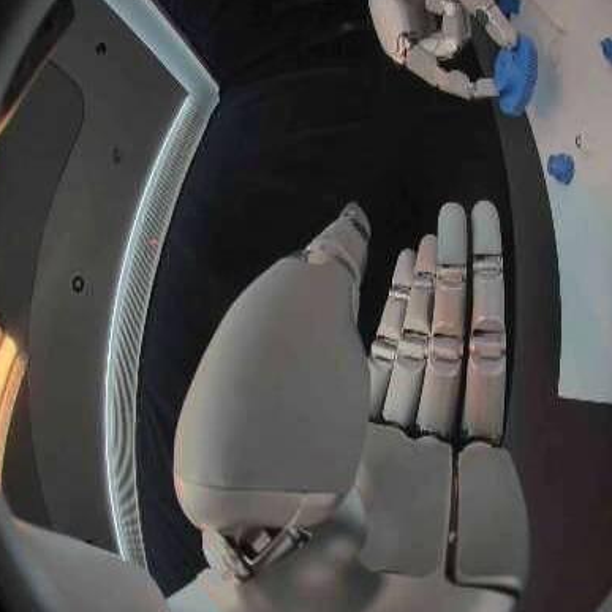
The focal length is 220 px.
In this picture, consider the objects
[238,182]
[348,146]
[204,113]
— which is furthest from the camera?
[204,113]

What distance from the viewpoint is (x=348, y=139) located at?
2.029ft

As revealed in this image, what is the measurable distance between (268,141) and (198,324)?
0.65 metres

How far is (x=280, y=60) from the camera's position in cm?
97.3

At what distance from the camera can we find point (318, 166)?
638mm

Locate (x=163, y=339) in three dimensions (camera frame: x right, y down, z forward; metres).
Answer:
(-0.645, 0.122, 0.856)

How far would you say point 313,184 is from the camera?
0.64 metres

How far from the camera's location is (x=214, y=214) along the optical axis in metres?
0.84

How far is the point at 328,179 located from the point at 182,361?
0.75 meters

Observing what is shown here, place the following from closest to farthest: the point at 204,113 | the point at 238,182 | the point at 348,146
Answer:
the point at 348,146, the point at 238,182, the point at 204,113

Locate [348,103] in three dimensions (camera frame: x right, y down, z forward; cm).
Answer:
(13.8, -60.4, 64.2)

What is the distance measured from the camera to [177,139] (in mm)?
1045

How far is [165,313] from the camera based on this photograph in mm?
883

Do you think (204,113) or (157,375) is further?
(204,113)

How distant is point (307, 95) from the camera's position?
2.496ft

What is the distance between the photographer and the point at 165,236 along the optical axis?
1046mm

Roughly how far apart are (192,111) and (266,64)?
0.54 m

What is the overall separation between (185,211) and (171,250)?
0.577ft

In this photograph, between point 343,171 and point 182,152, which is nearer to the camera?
point 343,171

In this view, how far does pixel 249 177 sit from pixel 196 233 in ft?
1.02

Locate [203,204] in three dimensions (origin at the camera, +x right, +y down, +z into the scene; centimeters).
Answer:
(-49.2, -37.0, 90.8)

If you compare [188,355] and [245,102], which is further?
[245,102]

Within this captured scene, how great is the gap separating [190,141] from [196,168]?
0.769ft
